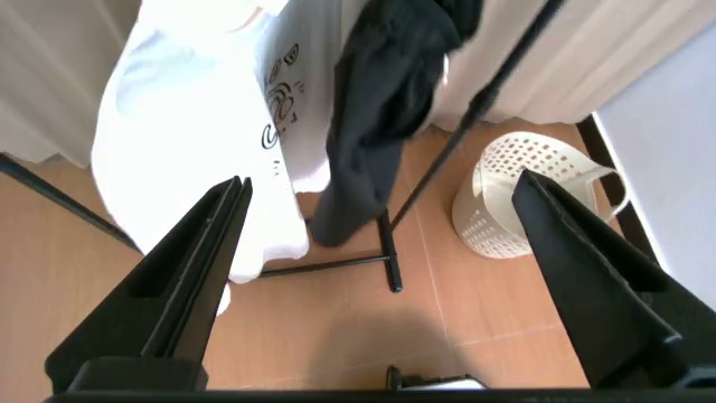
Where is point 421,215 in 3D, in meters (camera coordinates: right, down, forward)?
(0.253, 0.047, 1.398)

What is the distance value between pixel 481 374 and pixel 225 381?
0.823m

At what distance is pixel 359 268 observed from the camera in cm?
128.9

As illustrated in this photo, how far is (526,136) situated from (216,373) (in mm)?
1247

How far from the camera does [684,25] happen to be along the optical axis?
911mm

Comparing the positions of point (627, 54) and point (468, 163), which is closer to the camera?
point (627, 54)

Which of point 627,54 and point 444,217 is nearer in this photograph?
point 627,54

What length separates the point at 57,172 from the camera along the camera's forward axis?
1.319 metres

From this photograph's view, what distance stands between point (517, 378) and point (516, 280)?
0.335m

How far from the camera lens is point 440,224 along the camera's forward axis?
1.394 m

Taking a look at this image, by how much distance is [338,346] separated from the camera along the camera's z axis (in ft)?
3.877

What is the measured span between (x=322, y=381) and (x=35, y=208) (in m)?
1.166

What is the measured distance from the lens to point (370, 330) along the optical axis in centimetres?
121.2

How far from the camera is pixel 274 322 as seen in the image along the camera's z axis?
119.1 centimetres

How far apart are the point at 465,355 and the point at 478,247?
366 mm

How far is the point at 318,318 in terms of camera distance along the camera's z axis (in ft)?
3.967

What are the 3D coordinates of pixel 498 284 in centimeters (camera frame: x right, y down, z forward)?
(52.2, 29.8, 132.2)

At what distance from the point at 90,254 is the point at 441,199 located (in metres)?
1.274

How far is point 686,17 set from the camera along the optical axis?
2.917 ft

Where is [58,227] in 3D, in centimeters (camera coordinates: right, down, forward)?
(-102.9, 8.5, 124.3)
